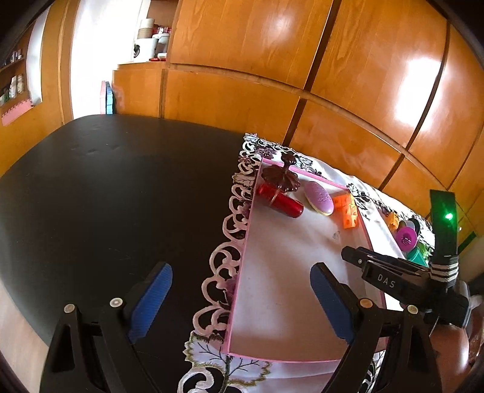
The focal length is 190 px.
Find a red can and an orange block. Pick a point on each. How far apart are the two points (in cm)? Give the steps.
Red can: pixel (279, 202), depth ≈ 25.8 cm
Orange block: pixel (350, 212), depth ≈ 27.1 cm
Gap across the image ≈ 12.8 cm
Depth gap = 27.1 - 25.8 = 1.3 cm
Total distance = √(gap across the image² + depth gap²) = √(12.8² + 1.3²) = 12.9 cm
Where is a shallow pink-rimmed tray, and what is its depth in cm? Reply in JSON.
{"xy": [278, 321], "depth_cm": 15.9}
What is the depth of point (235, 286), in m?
0.175
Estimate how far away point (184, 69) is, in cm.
37.7
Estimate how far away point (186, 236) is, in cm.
21.1
